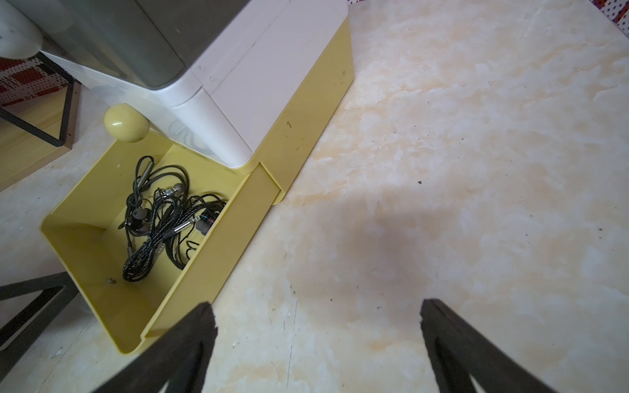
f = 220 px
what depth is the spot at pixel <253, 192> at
Roughly 198 mm.

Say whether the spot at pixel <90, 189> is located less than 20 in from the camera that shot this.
Yes.

